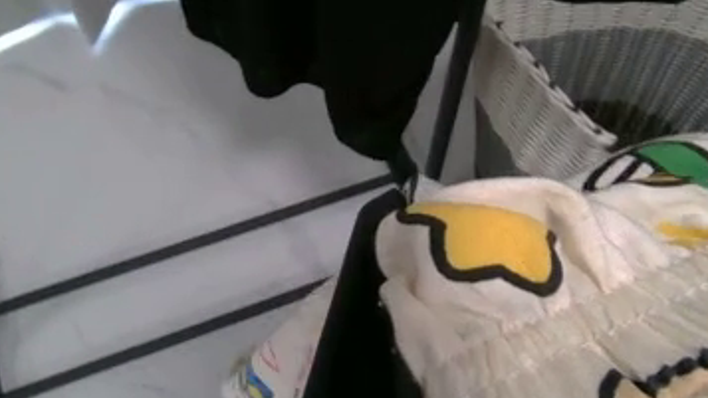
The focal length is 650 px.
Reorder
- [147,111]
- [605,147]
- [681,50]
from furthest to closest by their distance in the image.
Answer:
[147,111] → [681,50] → [605,147]

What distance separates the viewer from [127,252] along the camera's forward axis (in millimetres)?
1035

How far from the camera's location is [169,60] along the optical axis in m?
1.24

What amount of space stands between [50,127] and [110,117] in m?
0.10

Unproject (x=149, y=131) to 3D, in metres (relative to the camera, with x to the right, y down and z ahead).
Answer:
(-0.363, -0.119, 1.155)

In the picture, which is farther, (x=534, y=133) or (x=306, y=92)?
(x=306, y=92)

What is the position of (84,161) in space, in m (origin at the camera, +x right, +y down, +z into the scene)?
(-0.465, -0.064, 1.117)

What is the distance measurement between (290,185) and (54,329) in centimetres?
43.5

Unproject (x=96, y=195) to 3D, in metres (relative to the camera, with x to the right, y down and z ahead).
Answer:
(-0.432, -0.006, 1.085)

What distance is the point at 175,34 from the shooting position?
4.154 ft

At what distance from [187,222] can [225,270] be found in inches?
4.32

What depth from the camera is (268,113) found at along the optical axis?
3.884 ft

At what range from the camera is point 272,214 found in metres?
1.08

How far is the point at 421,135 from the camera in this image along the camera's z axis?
109.5 cm

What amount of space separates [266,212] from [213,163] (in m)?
0.14

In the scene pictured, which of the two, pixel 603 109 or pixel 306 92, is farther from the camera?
pixel 306 92

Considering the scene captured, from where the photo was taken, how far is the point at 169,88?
1205 mm

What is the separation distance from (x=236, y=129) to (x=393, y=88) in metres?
0.58

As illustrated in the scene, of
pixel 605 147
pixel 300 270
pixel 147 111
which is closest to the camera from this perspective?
pixel 605 147

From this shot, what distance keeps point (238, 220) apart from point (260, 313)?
17.0 centimetres

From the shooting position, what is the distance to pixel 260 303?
1000 mm

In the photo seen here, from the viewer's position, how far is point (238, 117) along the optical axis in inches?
46.49

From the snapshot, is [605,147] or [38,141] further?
[38,141]
